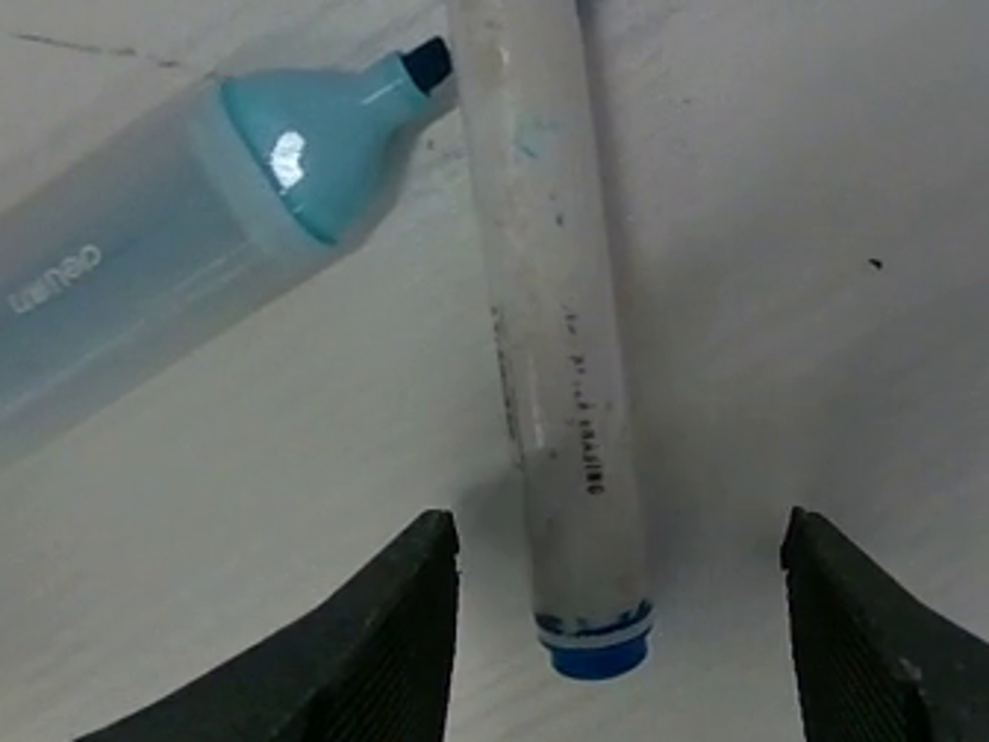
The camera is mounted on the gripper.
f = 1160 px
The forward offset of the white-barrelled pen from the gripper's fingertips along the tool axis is 22 millimeters.
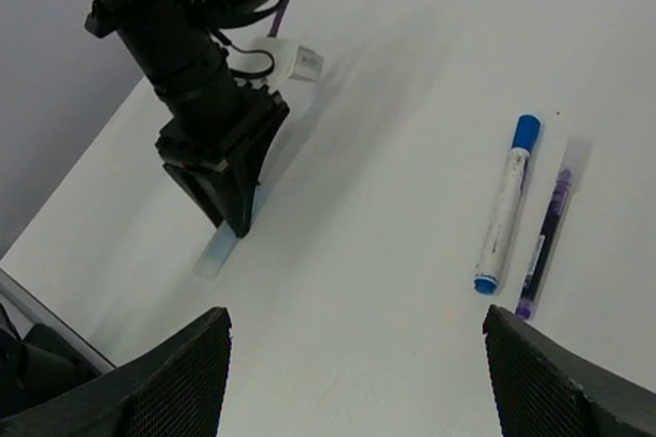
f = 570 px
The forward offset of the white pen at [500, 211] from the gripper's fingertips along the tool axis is 195 millimeters.
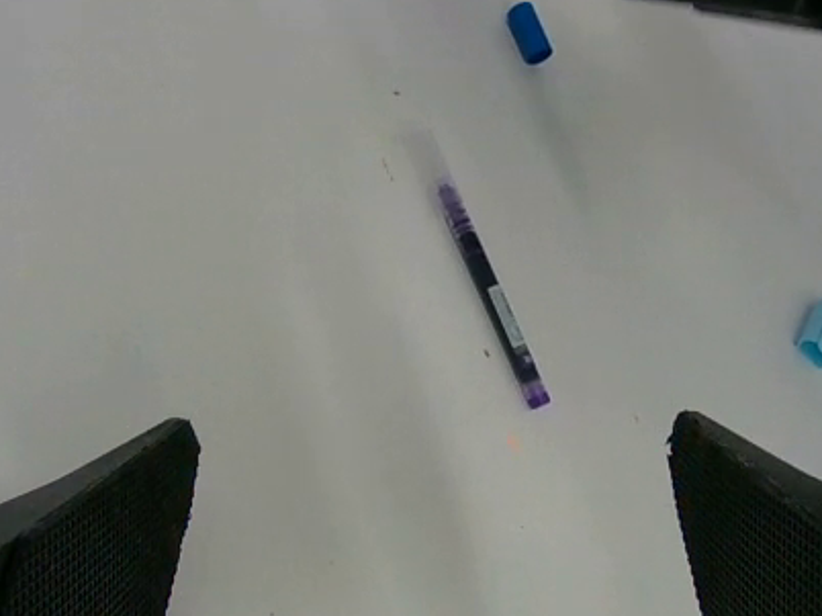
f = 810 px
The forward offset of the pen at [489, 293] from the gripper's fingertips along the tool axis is 167 millimeters.
